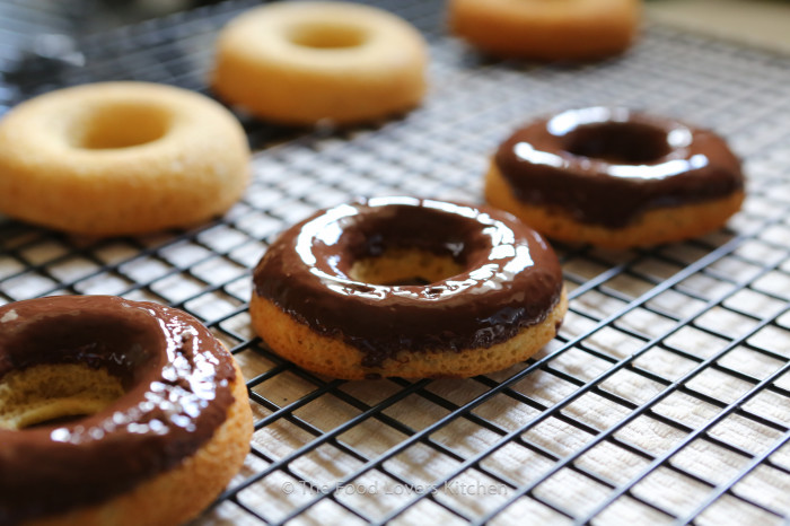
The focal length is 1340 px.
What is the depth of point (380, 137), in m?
0.481
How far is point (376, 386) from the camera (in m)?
0.337
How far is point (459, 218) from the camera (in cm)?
36.7
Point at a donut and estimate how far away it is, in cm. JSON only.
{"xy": [407, 290], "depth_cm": 33.0}
